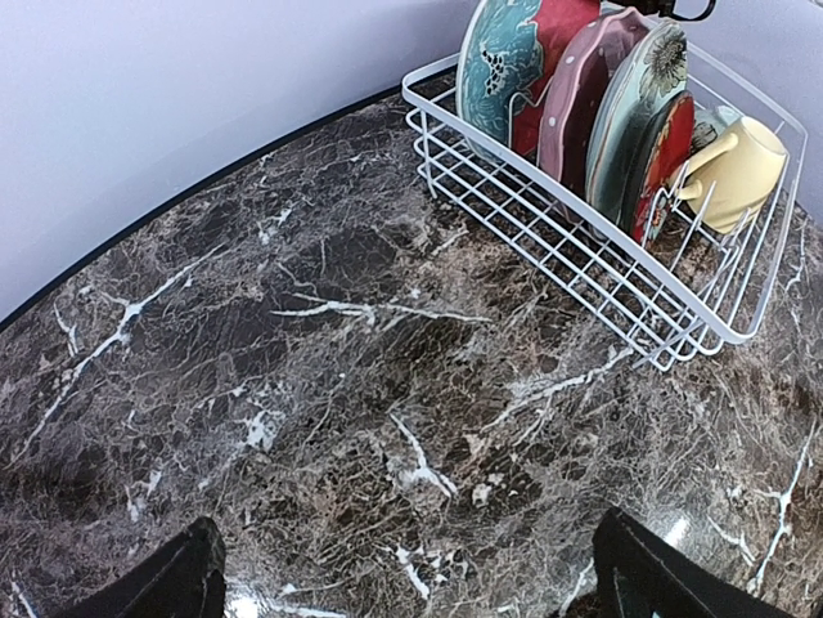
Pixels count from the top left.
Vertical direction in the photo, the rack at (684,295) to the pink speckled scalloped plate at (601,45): up.
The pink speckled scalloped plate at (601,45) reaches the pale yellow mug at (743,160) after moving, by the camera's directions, 16.8 centimeters right, 5.0 centimeters down and 4.8 centimeters forward.
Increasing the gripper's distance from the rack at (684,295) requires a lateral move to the left.
